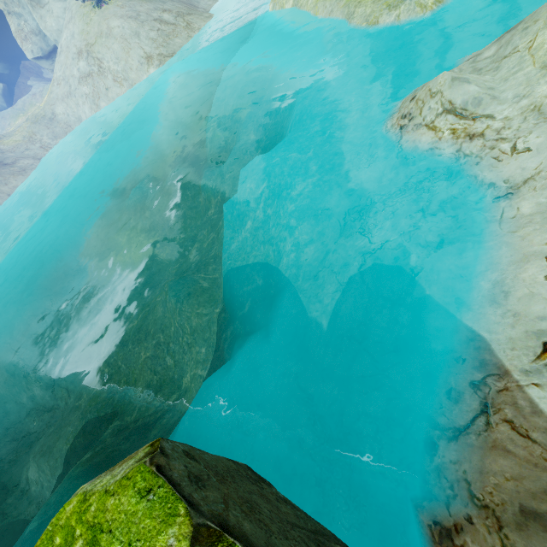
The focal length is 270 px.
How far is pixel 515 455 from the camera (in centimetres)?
303

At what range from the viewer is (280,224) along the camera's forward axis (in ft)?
29.0

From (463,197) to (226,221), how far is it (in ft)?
27.6

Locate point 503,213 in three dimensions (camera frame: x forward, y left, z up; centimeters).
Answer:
(481, -405, 106)

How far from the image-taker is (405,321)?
198 inches

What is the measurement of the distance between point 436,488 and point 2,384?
2673 centimetres

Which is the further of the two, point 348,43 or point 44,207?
point 44,207

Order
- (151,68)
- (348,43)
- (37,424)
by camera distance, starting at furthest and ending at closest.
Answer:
(151,68), (37,424), (348,43)

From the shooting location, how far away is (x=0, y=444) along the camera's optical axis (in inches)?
719

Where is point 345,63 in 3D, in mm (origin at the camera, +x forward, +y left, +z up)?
(11422, -3016, 8763)

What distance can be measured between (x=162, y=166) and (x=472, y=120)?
25775 millimetres

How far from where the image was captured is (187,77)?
28.3 metres

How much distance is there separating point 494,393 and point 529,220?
2.85 meters

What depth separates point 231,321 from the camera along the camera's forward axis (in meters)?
11.2

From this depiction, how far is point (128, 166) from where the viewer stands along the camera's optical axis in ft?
86.4

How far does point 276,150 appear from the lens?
9961 mm

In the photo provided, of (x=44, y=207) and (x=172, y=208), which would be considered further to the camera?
(x=44, y=207)

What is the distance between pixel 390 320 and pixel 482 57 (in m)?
6.74

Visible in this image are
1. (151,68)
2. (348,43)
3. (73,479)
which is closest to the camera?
(73,479)

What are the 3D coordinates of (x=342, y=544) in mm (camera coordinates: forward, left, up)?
(2670, -672, -2649)

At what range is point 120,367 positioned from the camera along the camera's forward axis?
16375 millimetres

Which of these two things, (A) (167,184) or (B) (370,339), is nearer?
(B) (370,339)

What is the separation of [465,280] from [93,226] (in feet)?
88.8
